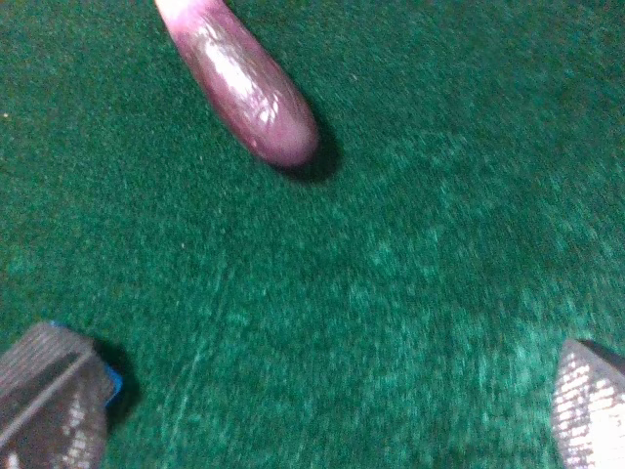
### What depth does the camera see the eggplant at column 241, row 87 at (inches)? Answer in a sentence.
The depth of the eggplant at column 241, row 87 is 12.3 inches.

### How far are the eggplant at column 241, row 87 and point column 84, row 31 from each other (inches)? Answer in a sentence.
The estimated distance from point column 84, row 31 to the eggplant at column 241, row 87 is 4.7 inches.

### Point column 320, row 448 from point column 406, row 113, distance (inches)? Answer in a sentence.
Point column 406, row 113 lies at a distance from point column 320, row 448 of about 7.8 inches.

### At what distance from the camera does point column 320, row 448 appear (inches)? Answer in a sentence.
The range from the camera to point column 320, row 448 is 13.0 inches.

